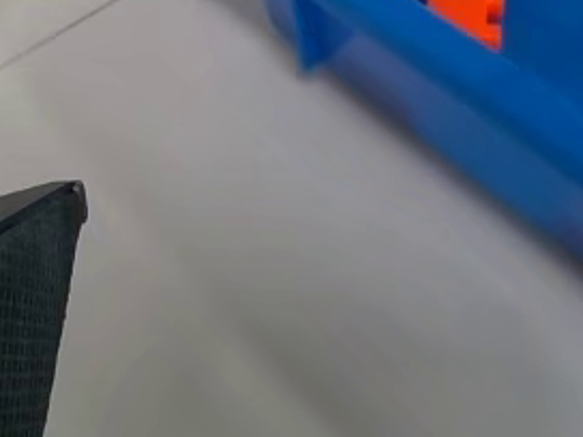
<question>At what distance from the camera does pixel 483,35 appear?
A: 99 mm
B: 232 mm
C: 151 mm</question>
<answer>B</answer>
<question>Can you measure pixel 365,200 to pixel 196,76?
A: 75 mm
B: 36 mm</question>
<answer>A</answer>
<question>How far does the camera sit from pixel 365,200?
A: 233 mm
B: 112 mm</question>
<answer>A</answer>
